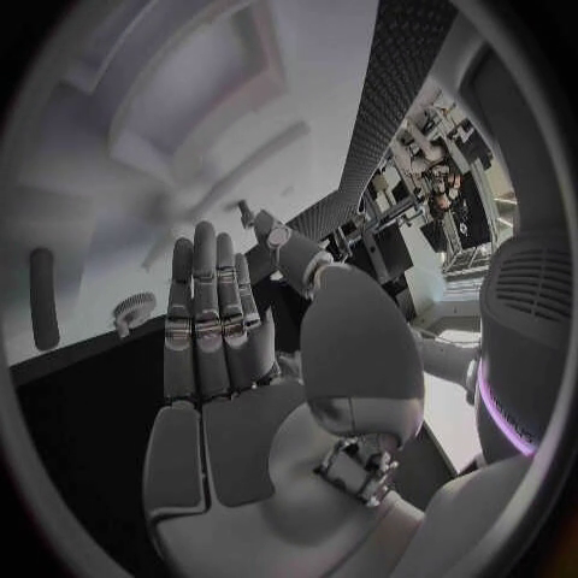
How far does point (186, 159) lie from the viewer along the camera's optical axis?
69mm

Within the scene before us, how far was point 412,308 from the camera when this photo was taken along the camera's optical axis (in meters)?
2.933

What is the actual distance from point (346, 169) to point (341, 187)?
0.054 m

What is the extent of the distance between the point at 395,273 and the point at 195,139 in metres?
1.349

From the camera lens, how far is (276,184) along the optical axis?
0.482 ft

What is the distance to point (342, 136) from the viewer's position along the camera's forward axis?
121mm

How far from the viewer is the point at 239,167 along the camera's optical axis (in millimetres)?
101

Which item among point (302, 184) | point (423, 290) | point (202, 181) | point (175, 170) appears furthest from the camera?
point (423, 290)

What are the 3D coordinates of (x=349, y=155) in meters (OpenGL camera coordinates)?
(0.084, 0.136, -0.172)

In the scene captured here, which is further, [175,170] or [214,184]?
[214,184]

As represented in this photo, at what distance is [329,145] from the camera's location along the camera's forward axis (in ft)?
0.414

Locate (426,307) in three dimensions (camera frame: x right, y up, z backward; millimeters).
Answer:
(2998, -325, -2633)

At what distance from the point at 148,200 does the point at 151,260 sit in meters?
0.070

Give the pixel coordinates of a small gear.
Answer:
(134, 311)

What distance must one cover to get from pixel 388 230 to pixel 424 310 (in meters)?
2.792

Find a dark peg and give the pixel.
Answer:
(45, 316)

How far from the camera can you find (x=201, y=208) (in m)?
0.115

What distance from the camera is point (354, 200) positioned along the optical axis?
368mm

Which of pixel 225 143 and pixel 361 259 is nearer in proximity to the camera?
pixel 225 143
